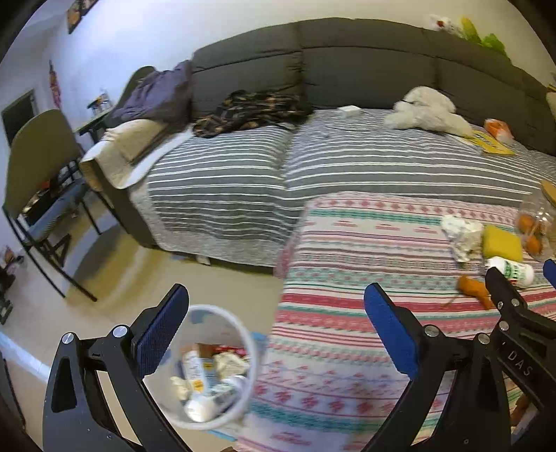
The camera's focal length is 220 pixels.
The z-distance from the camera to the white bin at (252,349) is 224 mm.
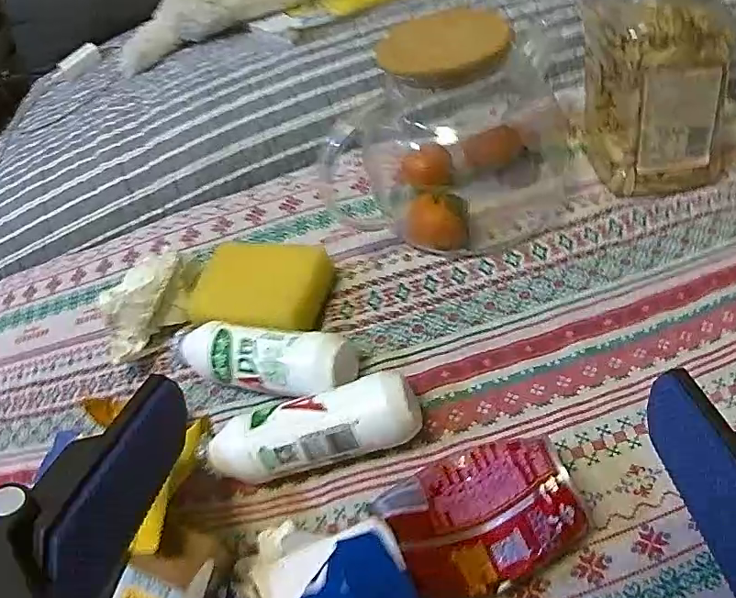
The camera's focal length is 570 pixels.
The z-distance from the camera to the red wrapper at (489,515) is 220 mm.
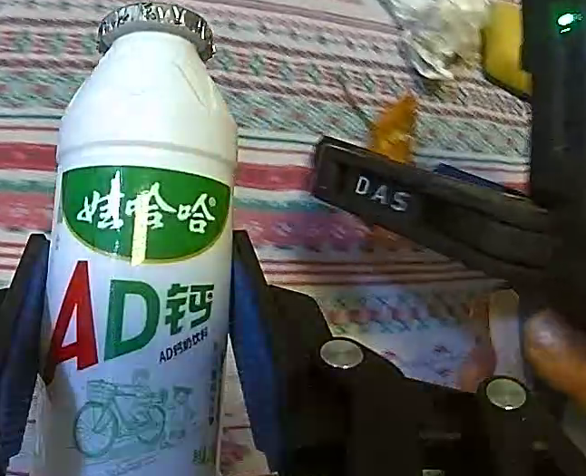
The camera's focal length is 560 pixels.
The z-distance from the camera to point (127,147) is 99 mm.
